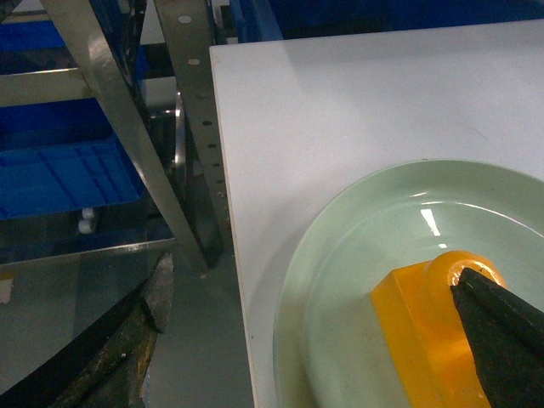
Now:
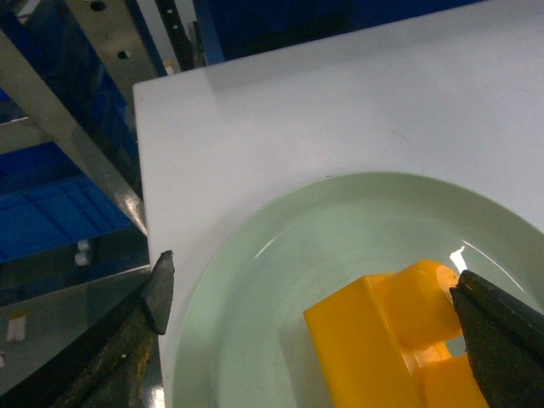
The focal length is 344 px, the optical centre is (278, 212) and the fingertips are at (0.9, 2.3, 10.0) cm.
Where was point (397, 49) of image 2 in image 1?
[473, 51]
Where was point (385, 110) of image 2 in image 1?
[464, 103]
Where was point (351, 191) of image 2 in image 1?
[434, 177]
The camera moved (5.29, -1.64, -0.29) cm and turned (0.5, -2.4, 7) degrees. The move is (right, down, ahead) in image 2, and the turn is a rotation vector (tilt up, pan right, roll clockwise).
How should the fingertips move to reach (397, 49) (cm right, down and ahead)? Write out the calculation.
Same point in image 1: (473, 51)
Lens distortion: small
Without the rotation = (473, 51) rotated by (-0.5, 2.4, -7) degrees = (470, 27)
Shift in x = 470 − 397 = 73 px
Pixels from centre = 470 − 278 = 192 px
Depth = (focal length × move right − pixels from centre × move ahead) ÷ shift = (344 × 5.29 − 192 × (-0.29)) ÷ 73 = (1819.76 − (-55.68)) ÷ 73 = 1875.44 ÷ 73 = 25.7 cm
Right of the camera ≈ 9.0 cm
Down from the camera ≈ -12.4 cm
From the fingertips = (right, down, depth) − fingertips = (9.0, -12.4, 25.7) − (0.9, 2.3, 10.0) = (8.1, -14.7, 15.7) cm
Is that point where the fingertips would close? no
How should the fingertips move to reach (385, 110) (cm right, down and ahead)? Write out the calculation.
Same point in image 1: (464, 103)
Lens distortion: small
Without the rotation = (464, 103) rotated by (-0.5, 2.4, -7) degrees = (467, 81)
Shift in x = 467 − 385 = 82 px
Pixels from centre = 467 − 278 = 189 px
Depth = (focal length × move right − pixels from centre × move ahead) ÷ shift = (344 × 5.29 − 189 × (-0.29)) ÷ 82 = (1819.76 − (-54.81)) ÷ 82 = 1874.57 ÷ 82 = 22.9 cm
Right of the camera ≈ 7.2 cm
Down from the camera ≈ -6.9 cm
From the fingertips = (right, down, depth) − fingertips = (7.2, -6.9, 22.9) − (0.9, 2.3, 10.0) = (6.3, -9.2, 12.9) cm
Is that point where the fingertips would close? no
